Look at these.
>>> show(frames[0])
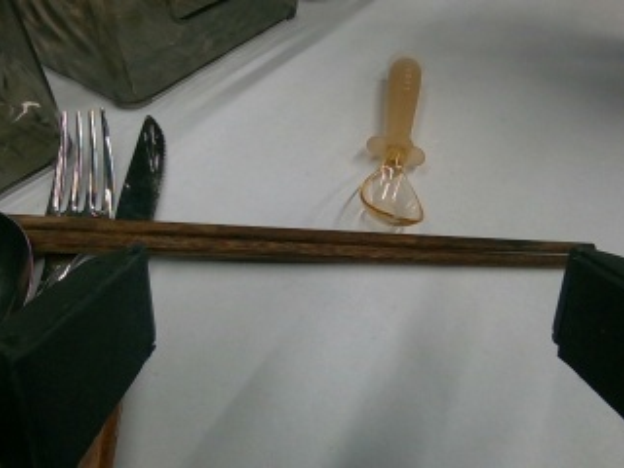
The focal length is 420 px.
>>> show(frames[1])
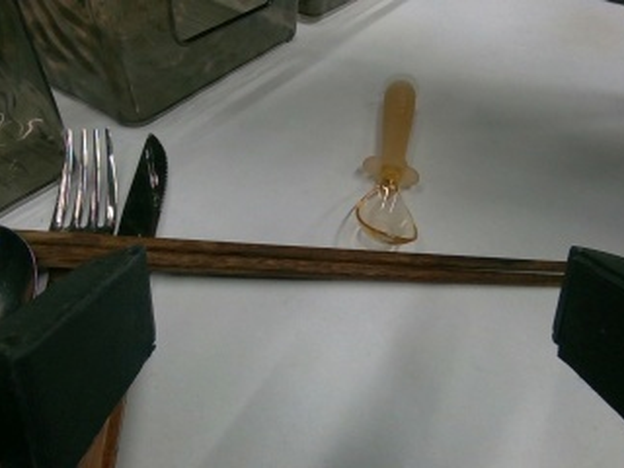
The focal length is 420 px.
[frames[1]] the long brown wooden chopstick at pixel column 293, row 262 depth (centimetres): 16
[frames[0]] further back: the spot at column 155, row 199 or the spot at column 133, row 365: spot at column 155, row 199
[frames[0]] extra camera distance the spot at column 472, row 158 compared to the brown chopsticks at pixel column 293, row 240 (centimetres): 5
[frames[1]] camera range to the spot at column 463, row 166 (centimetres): 23
